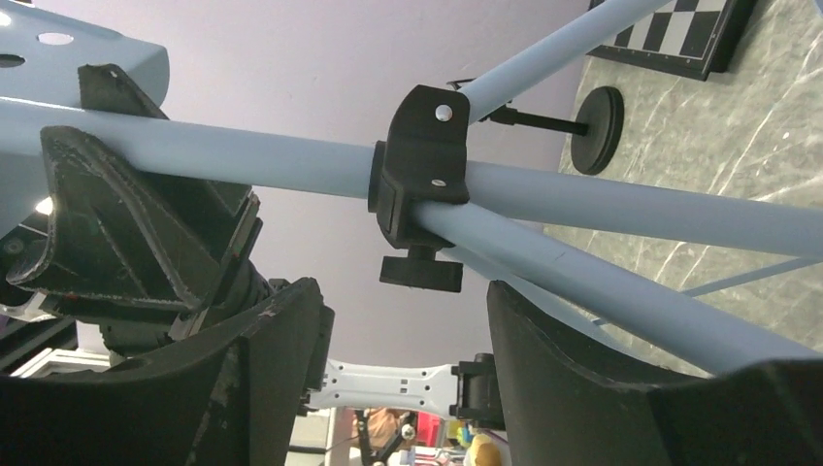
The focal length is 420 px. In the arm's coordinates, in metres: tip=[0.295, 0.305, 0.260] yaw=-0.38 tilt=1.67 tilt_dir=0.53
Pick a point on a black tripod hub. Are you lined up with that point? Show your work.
Black tripod hub: pixel (419, 164)
Where the gripper would land if lowered straight down: (402, 283)
Error right in the image ≈ 0.043 m
Error up in the image ≈ -0.009 m, after correcting for the viewing angle (in raw pixels, the point is above the landing spot)
Image right, in the arm's axes = (cos(yaw), sin(yaw)) = (cos(-0.38), sin(-0.38)) = (0.929, -0.371)
Image up, in the arm's axes = (-sin(yaw), cos(yaw)) = (0.371, 0.929)
Move = error right × image right + error up × image up = 0.043 × (0.929, -0.371) + (-0.009) × (0.371, 0.929) = (0.037, -0.024) m
Target = tip + move = (0.295, 0.305) + (0.037, -0.024) = (0.332, 0.281) m
Length of the move = √(0.037² + (-0.024)²) = 0.044 m
Lined up (within 0.02 m)? 0.044 ≥ 0.02, so no
